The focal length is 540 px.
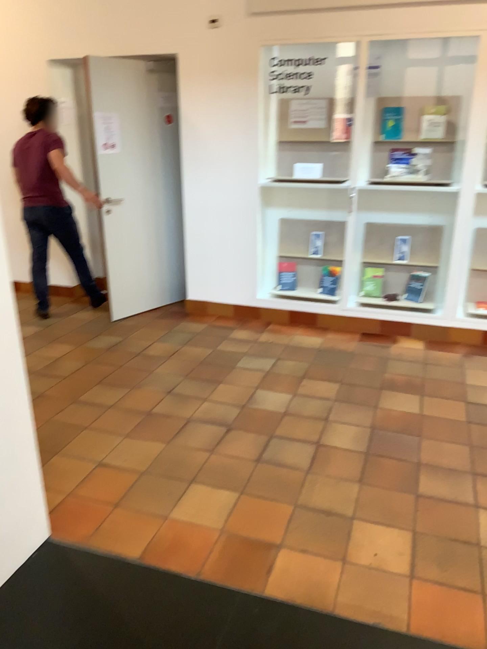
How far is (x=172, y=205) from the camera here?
4.83 meters

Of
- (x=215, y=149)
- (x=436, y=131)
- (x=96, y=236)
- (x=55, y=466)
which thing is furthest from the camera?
(x=96, y=236)

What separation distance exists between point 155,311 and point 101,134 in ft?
4.97

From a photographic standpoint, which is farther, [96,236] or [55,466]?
[96,236]

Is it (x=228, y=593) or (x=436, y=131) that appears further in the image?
(x=436, y=131)

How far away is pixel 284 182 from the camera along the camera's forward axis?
4387mm

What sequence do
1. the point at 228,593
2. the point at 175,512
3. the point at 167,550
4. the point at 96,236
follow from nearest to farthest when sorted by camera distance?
the point at 228,593 < the point at 167,550 < the point at 175,512 < the point at 96,236

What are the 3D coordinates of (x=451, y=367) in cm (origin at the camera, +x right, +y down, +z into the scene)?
(145, 35, 373)

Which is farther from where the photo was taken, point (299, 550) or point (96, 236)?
point (96, 236)

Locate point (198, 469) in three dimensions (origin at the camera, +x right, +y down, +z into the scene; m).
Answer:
(-0.21, 0.73, 2.59)

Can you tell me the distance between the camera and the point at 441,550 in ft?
6.88

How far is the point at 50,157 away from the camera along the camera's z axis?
4367 millimetres

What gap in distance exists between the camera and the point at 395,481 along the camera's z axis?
2508 mm

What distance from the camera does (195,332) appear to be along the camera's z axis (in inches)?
168

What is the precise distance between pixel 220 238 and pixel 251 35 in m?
1.56

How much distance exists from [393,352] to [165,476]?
208cm

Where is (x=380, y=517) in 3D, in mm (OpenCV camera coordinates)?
(583, 845, 2277)

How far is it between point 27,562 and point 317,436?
1500 mm

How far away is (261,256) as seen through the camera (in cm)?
483

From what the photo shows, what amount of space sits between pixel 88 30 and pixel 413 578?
4392 millimetres

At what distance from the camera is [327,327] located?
170 inches

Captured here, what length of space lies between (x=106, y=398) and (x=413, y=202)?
9.25 ft

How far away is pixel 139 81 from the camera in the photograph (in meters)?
4.27
